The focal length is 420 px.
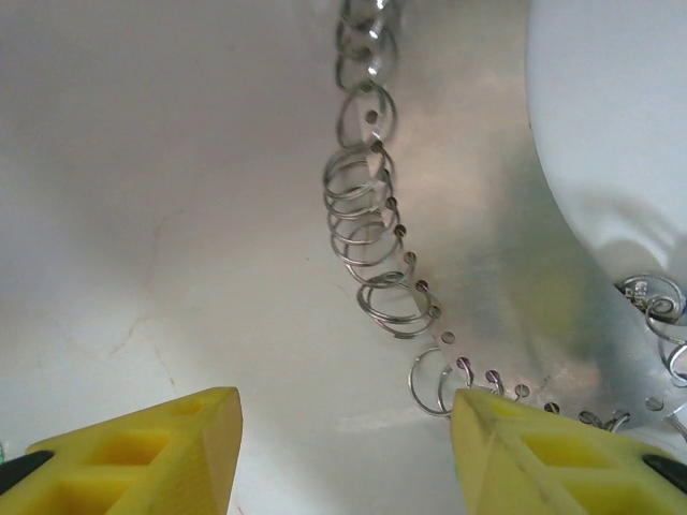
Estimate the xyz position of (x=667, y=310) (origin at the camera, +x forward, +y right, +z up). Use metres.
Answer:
(0.115, 0.089, -0.015)

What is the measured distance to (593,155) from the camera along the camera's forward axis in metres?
0.115

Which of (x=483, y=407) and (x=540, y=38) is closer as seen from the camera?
(x=483, y=407)

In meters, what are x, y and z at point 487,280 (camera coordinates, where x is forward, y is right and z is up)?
(0.134, 0.047, -0.007)

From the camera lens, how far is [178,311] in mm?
198

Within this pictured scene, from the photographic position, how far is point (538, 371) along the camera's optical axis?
5.23 inches

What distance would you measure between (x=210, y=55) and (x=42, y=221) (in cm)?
14.6

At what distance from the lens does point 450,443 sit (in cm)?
15.1

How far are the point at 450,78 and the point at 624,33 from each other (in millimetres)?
45

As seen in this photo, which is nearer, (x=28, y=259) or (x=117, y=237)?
(x=117, y=237)

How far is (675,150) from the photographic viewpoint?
0.353 feet

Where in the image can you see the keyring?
(430, 314)

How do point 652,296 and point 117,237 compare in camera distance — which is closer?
point 652,296

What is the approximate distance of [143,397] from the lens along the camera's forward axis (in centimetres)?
22.3

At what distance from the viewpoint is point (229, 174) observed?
0.558 feet

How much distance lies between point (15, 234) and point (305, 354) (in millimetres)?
198

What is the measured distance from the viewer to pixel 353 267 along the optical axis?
154mm

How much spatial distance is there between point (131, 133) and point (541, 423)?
193 millimetres
